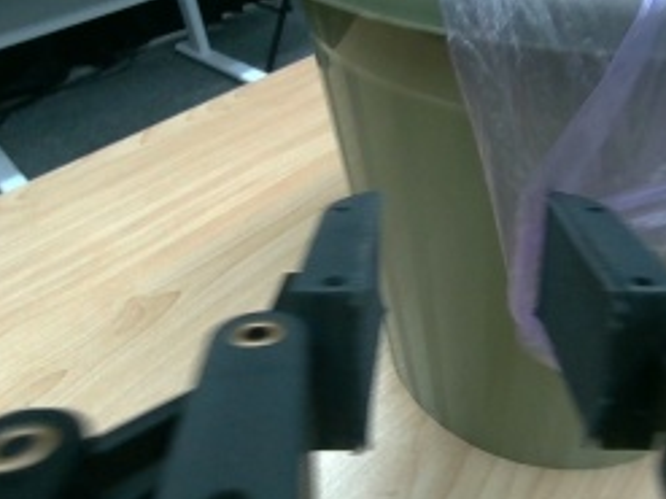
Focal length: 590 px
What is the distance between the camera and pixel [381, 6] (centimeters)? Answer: Roughly 11.0 centimeters.
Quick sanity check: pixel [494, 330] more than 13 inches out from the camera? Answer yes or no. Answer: no
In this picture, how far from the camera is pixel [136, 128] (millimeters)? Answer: 1856 millimeters from the camera.
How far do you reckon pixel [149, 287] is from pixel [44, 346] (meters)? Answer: Somewhere around 0.058 meters.
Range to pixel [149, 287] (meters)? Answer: Estimated at 0.349 meters.
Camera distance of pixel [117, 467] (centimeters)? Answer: 7.0 centimeters or so.
